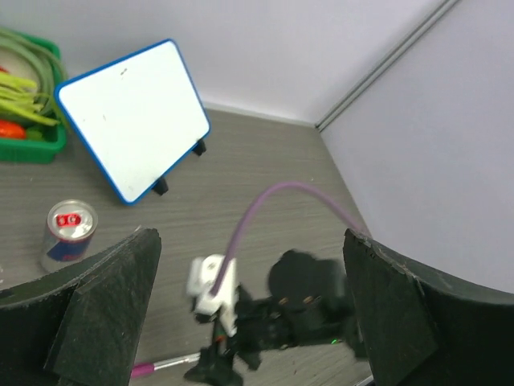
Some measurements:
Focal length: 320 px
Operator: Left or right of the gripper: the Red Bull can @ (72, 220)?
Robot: Left.
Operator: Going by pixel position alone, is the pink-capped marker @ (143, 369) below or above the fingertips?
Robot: Below.
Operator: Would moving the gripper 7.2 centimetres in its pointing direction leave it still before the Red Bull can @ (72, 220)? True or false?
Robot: True.
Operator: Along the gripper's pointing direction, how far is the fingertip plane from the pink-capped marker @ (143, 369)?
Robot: 0.4 inches.
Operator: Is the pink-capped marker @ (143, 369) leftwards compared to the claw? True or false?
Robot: True.
